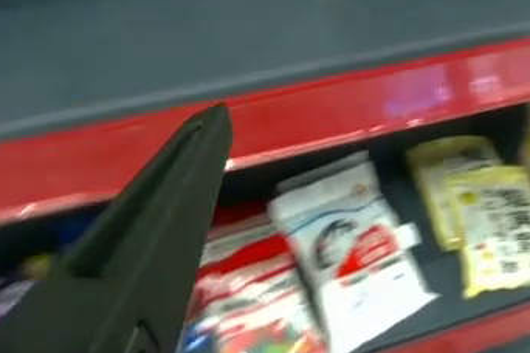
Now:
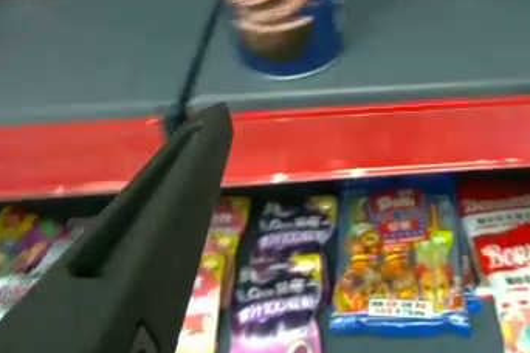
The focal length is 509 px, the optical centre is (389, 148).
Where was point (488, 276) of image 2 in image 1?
[207, 307]
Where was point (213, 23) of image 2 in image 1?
out of view
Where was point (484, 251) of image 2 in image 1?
[201, 282]
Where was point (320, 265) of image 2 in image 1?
hidden
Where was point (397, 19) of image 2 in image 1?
out of view
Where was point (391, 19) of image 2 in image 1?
out of view
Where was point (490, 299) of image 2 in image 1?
[211, 330]
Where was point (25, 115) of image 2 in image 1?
out of view
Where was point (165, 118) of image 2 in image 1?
out of view
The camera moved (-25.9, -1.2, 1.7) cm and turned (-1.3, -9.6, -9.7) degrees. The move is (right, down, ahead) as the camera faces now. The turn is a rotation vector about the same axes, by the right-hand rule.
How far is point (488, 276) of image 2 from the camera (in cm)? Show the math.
Same point in image 1: (207, 307)
Lens distortion: small
With the camera's turn undone = (207, 307) rotated by (1.3, 9.6, 9.7) degrees = (277, 263)
Shift in x = 277 - 488 = -211 px
Pixels from centre = 277 - 389 = -112 px
Depth = (focal length · move right - pixels from centre · move ahead) / shift = (509 · (-25.9) - (-112) · 1.7) / (-211) = (-13183.1 - (-190.4)) / (-211) = -12992.7 / (-211) = 61.6 cm
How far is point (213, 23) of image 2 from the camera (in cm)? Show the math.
Same point in image 1: out of view, so can't triangulate
Depth ≈ 33.1 cm
